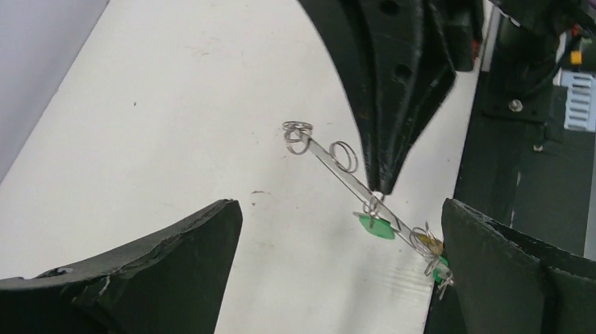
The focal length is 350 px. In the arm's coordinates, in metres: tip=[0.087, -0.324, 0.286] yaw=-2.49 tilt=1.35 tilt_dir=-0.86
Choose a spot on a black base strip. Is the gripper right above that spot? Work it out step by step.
Black base strip: at (496, 169)
Going straight down, the gripper lands at: (394, 285)
Offset right in the image ≈ 0.120 m
Offset up in the image ≈ 0.117 m
Image right, in the arm's axes = (cos(yaw), sin(yaw)) = (cos(-2.49), sin(-2.49)) = (-0.795, -0.606)
Image up, in the arm's axes = (-sin(yaw), cos(yaw)) = (0.606, -0.795)
Move = offset right * image right + offset up * image up = 0.120 * (-0.795, -0.606) + 0.117 * (0.606, -0.795) = (-0.024, -0.166) m
New position = tip + move = (0.087, -0.324) + (-0.024, -0.166) = (0.063, -0.490) m
Length of the move = sqrt((-0.024)^2 + (-0.166)^2) = 0.168 m
Lined up (within 0.02 m)? 0.168 >= 0.02, so no
